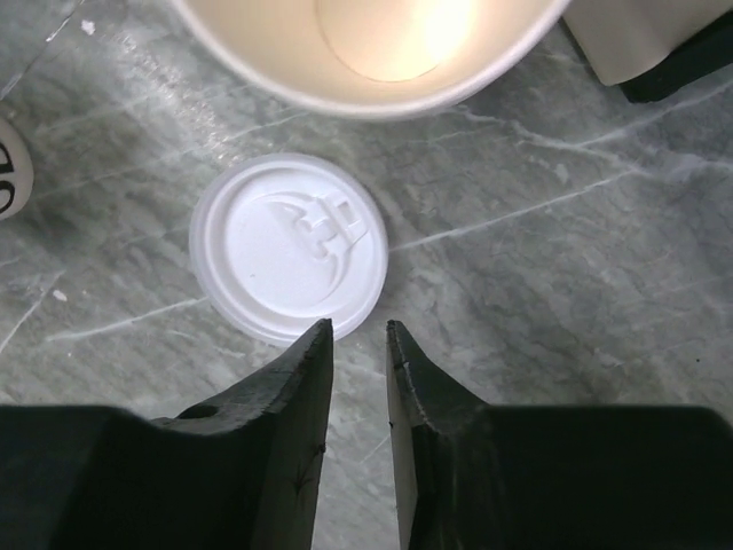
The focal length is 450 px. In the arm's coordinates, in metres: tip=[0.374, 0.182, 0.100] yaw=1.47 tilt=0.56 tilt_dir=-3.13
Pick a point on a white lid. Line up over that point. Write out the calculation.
White lid: pixel (289, 237)
Going straight down, the gripper lands at: (375, 267)
Offset right in the picture: about -0.042 m
Offset up in the picture: about 0.013 m
Picture right, in the arm's axes = (cos(yaw), sin(yaw)) = (cos(1.47), sin(1.47)) = (0.101, 0.995)
Picture up, in the arm's axes = (-sin(yaw), cos(yaw)) = (-0.995, 0.101)
Move = offset right * picture right + offset up * picture up = -0.042 * (0.101, 0.995) + 0.013 * (-0.995, 0.101) = (-0.017, -0.040) m
Target = tip + move = (0.374, 0.182) + (-0.017, -0.040) = (0.357, 0.142) m
Length of the move = sqrt((-0.017)^2 + (-0.040)^2) = 0.043 m
Lined up already (within 0.02 m)? 0.043 >= 0.02, so no
